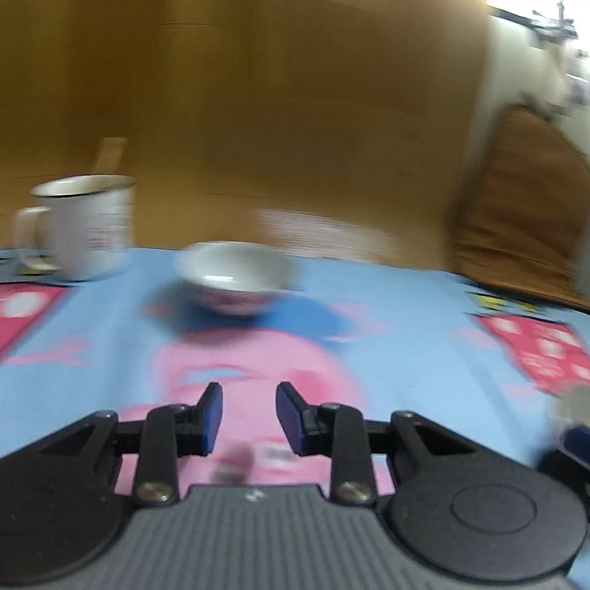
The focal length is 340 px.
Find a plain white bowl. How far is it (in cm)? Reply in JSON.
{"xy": [232, 277], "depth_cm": 28.7}
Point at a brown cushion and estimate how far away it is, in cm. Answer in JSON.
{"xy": [519, 232], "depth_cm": 42.1}
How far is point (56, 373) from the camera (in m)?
0.191
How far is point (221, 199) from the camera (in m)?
0.395
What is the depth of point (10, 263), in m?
0.299
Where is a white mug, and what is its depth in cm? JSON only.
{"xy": [88, 236], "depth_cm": 27.1}
